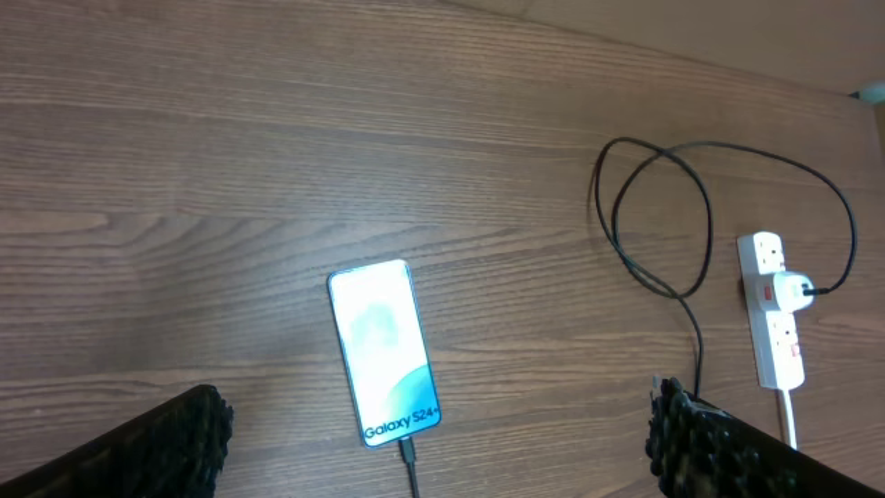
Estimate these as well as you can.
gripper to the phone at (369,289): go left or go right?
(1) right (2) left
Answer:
(2)
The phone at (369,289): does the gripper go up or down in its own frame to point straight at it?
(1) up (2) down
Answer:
(2)
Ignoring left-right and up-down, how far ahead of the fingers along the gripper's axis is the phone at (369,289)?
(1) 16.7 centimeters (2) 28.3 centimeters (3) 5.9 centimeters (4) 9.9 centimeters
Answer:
(2)
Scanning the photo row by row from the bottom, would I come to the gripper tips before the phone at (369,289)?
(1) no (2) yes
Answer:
(2)
